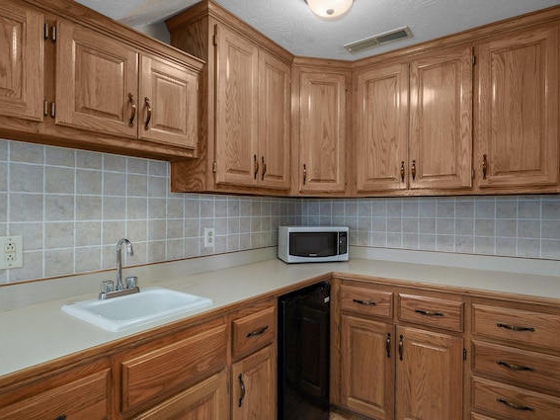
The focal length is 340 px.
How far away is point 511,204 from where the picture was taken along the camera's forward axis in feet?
6.88

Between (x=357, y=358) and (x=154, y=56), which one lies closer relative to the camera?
(x=154, y=56)

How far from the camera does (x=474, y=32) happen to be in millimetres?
1877

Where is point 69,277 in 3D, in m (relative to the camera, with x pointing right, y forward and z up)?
(-0.90, 1.48, -0.29)

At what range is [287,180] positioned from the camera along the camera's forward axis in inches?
88.3

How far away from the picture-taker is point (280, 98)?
218cm

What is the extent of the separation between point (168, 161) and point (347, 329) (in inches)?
56.1

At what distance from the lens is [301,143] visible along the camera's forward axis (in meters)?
2.28

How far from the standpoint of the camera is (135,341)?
3.56 ft

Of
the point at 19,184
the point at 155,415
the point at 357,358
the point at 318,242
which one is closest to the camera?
the point at 155,415

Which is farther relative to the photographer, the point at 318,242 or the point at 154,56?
the point at 318,242

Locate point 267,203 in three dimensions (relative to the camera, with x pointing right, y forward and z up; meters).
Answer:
(-0.10, 2.58, 0.05)

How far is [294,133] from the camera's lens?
2.26m

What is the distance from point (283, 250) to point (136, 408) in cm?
149

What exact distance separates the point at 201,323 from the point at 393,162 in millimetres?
1530

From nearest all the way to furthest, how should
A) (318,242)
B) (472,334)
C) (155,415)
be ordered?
(155,415) → (472,334) → (318,242)

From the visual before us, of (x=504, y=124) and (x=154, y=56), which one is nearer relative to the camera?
(x=154, y=56)

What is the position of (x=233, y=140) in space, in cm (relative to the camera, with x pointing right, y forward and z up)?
(-25, 184, 37)

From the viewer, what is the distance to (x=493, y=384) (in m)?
1.61

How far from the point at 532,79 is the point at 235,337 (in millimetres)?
1965

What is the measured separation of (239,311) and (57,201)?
90cm

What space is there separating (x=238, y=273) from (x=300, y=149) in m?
0.90

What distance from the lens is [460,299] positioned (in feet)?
5.61
